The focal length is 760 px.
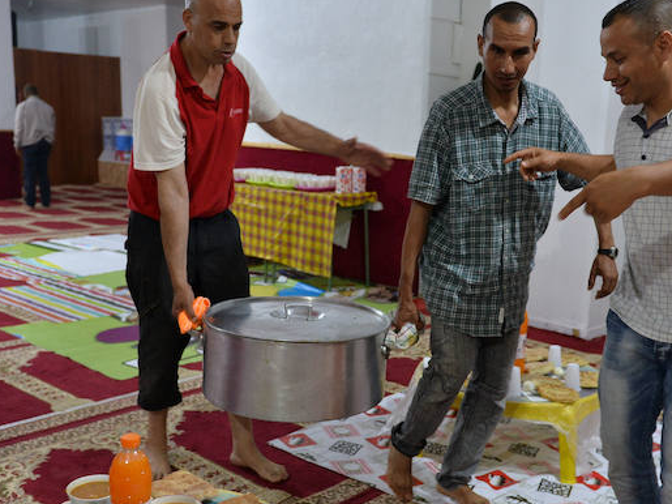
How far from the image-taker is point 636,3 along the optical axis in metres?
1.68

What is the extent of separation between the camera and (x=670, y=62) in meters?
1.71

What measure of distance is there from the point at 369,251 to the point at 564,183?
154 inches

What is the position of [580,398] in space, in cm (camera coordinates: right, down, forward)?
(92, 55, 279)

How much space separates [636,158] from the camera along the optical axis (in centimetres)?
182

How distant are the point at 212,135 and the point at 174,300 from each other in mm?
520

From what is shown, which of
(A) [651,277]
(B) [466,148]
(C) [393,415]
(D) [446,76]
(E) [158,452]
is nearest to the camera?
(A) [651,277]

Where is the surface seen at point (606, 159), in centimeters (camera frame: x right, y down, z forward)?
(69, -23, 190)

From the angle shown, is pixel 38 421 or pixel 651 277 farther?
pixel 38 421

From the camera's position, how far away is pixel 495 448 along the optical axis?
3.06 m

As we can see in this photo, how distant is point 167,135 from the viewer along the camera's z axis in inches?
86.1

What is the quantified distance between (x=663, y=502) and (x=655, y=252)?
0.64 m

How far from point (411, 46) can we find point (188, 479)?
14.5ft

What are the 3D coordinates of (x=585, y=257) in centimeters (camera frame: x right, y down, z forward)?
(156, 4, 467)

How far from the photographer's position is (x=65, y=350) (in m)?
4.26

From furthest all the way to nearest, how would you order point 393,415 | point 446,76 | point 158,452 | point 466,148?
point 446,76, point 393,415, point 158,452, point 466,148

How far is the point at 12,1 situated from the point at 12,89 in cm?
307

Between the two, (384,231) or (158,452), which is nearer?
(158,452)

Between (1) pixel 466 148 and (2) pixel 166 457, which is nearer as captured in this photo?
(1) pixel 466 148

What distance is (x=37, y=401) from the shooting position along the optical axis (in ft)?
11.4

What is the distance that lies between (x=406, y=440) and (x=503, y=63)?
4.10 feet

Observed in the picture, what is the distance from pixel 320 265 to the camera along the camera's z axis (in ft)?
18.7

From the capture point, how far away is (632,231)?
6.03ft
